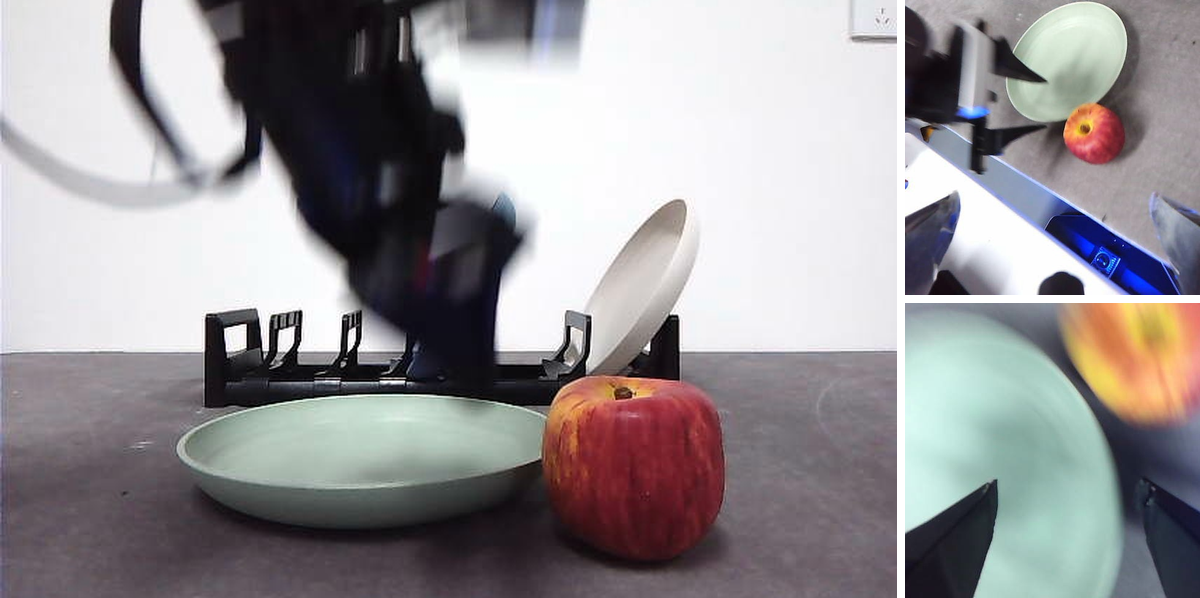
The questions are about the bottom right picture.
Prompt: How far are the tips of the gripper jaws from the apple at column 1151, row 333?
Response: 6.8 centimeters.

Prompt: In gripper-forward terms, how far away is the plate at column 939, row 445 from the tips?
Response: 8.9 centimeters.

Prompt: What's the left-right separation from the fingertips to the plate at column 939, row 445?
Response: Left by 8.6 centimeters.

